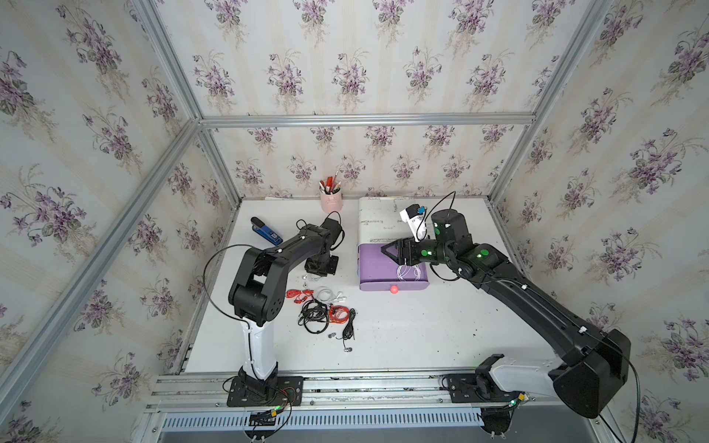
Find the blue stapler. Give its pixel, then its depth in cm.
(258, 226), 107.5 cm
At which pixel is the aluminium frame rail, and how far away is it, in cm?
(206, 122), 95.3 cm
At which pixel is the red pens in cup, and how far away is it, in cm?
(328, 186), 113.7 cm
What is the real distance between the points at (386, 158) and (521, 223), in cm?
60.9
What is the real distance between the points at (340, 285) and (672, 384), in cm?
83.6
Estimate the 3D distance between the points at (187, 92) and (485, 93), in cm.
98.8
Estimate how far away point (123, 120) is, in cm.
67.3
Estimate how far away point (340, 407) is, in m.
0.726
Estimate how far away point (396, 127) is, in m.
1.028
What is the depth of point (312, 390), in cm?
76.3
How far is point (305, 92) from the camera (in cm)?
91.7
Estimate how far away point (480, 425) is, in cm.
70.4
